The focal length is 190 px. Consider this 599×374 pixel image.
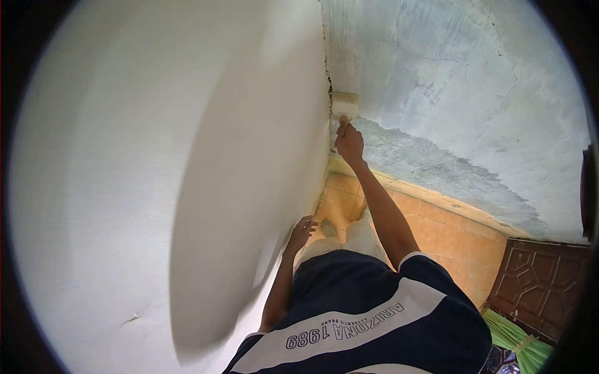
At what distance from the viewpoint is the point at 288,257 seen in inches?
22.54

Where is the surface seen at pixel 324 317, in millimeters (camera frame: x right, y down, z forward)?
(34, 197, 258)

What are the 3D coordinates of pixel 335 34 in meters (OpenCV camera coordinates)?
(0.060, -0.300, 0.265)

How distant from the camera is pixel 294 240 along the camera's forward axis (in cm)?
61.0

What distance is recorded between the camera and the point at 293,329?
257mm

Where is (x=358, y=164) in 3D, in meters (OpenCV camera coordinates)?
(0.143, -0.074, 0.476)

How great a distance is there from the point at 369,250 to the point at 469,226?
58.34 inches

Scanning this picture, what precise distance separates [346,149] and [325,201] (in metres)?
1.07

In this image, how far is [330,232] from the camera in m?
1.45

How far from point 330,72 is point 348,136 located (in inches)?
6.97

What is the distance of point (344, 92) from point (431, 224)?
1442 mm

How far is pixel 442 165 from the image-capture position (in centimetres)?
64.1

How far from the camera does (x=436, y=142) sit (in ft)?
1.69

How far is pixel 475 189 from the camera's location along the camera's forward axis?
68.2cm

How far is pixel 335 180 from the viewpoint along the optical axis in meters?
1.55

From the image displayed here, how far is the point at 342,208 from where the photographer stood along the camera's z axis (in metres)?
1.51
